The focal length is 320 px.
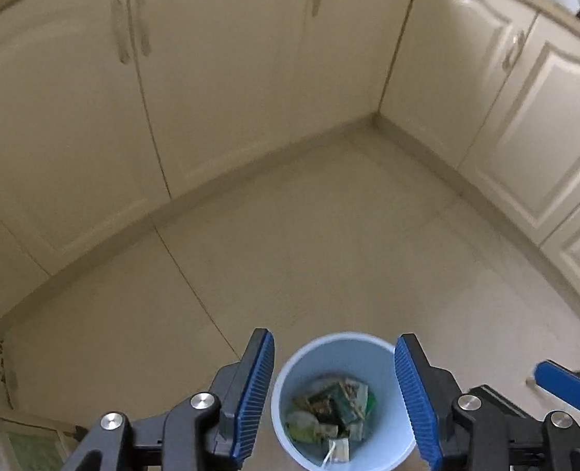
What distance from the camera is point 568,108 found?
60.3 cm

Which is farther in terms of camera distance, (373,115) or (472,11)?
(373,115)

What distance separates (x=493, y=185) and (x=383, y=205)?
1.282ft

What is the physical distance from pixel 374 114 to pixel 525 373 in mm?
1096

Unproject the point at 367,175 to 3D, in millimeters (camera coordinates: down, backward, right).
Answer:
(-213, -1126, 270)

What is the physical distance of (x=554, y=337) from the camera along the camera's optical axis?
2.493 ft

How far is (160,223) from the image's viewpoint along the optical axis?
0.940m

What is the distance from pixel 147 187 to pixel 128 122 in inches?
8.61

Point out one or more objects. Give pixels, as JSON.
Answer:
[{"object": "light blue bin", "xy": [293, 393]}]

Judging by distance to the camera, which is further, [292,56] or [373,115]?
[373,115]

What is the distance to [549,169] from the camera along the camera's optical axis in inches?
29.16

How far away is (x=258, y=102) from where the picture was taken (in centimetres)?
87.4

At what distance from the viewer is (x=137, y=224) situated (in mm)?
888

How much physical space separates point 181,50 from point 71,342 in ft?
2.489

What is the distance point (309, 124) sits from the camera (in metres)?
1.073

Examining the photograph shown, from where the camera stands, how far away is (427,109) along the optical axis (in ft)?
3.391

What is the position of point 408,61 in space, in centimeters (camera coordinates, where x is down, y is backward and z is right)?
(-62.1, -99.0, 39.1)
